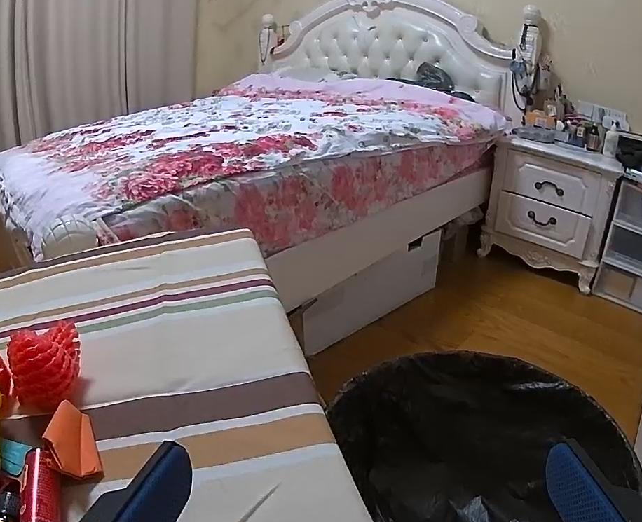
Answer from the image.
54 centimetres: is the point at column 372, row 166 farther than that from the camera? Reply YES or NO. YES.
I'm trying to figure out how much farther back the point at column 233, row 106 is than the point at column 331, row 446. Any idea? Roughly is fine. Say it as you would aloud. One hundred sixty-four centimetres.
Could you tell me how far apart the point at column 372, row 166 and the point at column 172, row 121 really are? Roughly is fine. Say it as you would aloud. Eighty-three centimetres.
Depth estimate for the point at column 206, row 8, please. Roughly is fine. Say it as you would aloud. Two hundred ninety-two centimetres.
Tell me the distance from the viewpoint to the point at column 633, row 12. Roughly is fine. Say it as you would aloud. One hundred thirty-five centimetres.
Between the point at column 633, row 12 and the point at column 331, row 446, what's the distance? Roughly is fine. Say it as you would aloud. Two hundred twenty centimetres.
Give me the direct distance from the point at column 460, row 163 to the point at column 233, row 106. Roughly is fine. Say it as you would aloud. One hundred three centimetres.
